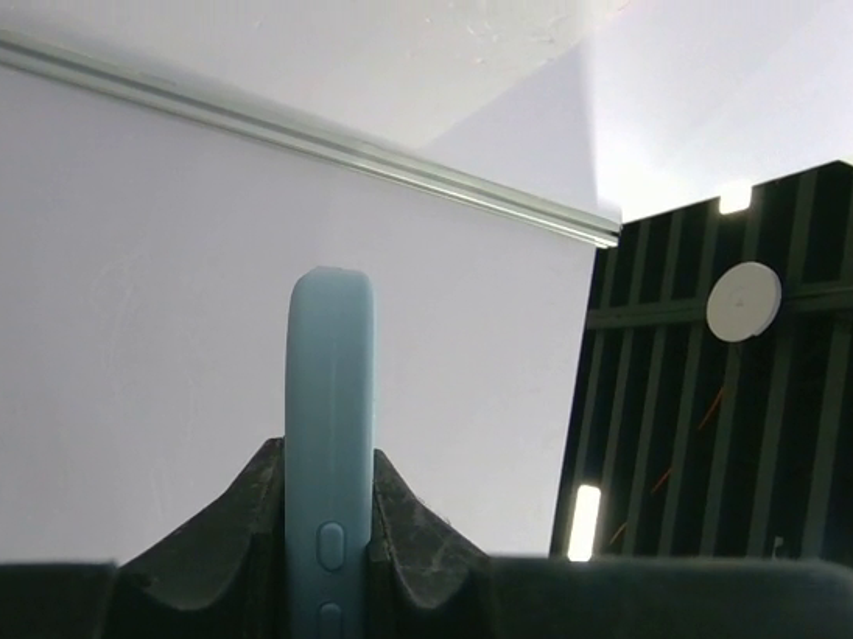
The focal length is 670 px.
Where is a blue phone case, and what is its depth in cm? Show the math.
Position in the image: (330, 350)
Opposite edges: (286, 506), (373, 507)
Span in pixels = √((373 − 286)² + (507 − 506)²) = 87 px
True span ≈ 1.2 cm
Depth = focal length × true span / span in pixels = 670 × 1.2 / 87 = 9.2 cm
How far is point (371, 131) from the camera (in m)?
0.829
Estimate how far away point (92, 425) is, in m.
0.779
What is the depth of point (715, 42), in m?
0.554
